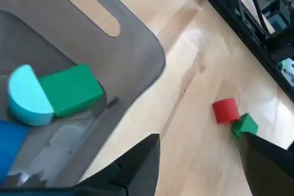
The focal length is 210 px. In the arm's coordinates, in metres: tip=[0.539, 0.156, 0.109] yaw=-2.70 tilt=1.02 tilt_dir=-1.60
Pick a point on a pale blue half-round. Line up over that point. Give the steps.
Pale blue half-round: pixel (29, 97)
Spot straight below the gripper: (115, 173)
Error right in the image: about -0.077 m
Error up in the image: about 0.031 m
Image right, in the arm's axes = (cos(yaw), sin(yaw)) = (cos(-2.70), sin(-2.70)) = (-0.904, -0.427)
Image up, in the arm's axes = (-sin(yaw), cos(yaw)) = (0.427, -0.904)
Move = error right * image right + error up * image up = -0.077 * (-0.904, -0.427) + 0.031 * (0.427, -0.904) = (0.083, 0.005) m
Target = tip + move = (0.539, 0.156) + (0.083, 0.005) = (0.622, 0.161) m
Distance to move = sqrt(0.083^2 + 0.005^2) = 0.083 m
Already lined up (within 0.02 m)? 0.083 >= 0.02, so no
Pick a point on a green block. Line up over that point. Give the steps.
Green block: pixel (246, 125)
Spot straight below the gripper: (115, 173)
Error right in the image: about 0.176 m
Error up in the image: about 0.083 m
Image right, in the arm's axes = (cos(yaw), sin(yaw)) = (cos(-2.70), sin(-2.70)) = (-0.904, -0.427)
Image up, in the arm's axes = (-sin(yaw), cos(yaw)) = (0.427, -0.904)
Move = error right * image right + error up * image up = 0.176 * (-0.904, -0.427) + 0.083 * (0.427, -0.904) = (-0.124, -0.150) m
Target = tip + move = (0.539, 0.156) + (-0.124, -0.150) = (0.415, 0.006) m
Distance to move = sqrt((-0.124)^2 + (-0.150)^2) = 0.195 m
Already lined up (within 0.02 m)? 0.195 >= 0.02, so no
